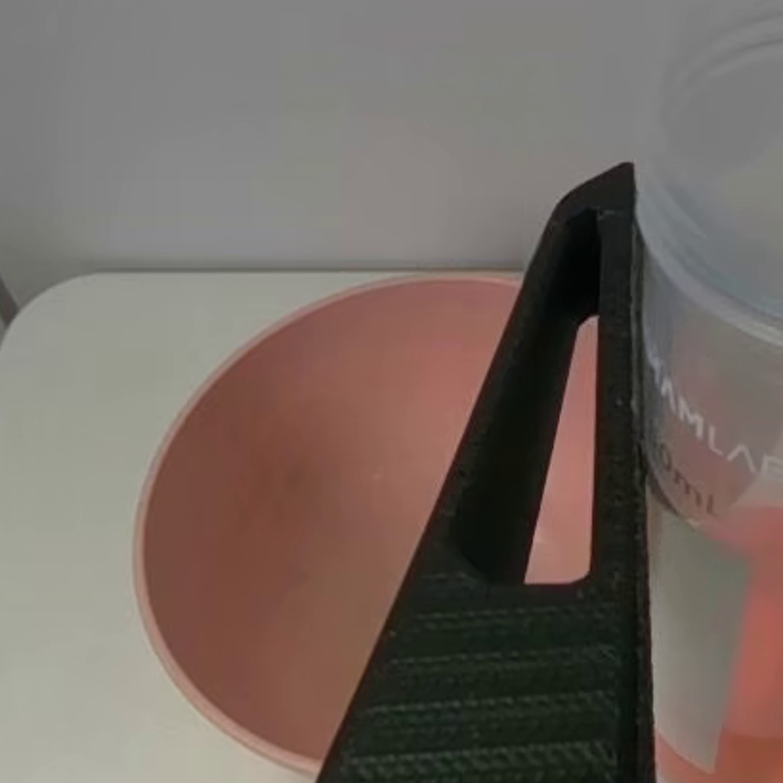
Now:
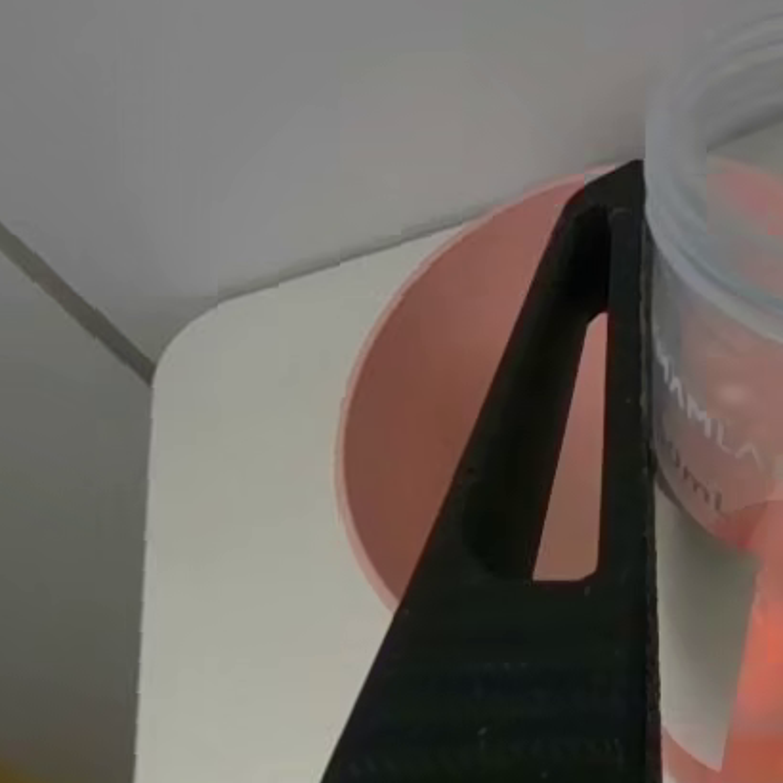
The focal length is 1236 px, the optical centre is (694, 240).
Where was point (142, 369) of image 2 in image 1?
[4, 312]
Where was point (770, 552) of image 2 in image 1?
moved
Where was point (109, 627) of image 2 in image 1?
out of view
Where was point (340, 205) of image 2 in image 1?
[245, 221]
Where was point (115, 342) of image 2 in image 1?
out of view
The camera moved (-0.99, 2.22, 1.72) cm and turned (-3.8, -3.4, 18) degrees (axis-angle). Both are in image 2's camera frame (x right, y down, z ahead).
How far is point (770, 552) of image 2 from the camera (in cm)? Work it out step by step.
Same point in image 1: it moved, so can't triangulate
Depth ≈ 11.3 cm
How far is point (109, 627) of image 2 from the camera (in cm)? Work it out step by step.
Same point in image 1: out of view, so can't triangulate
Depth ≈ 71.4 cm
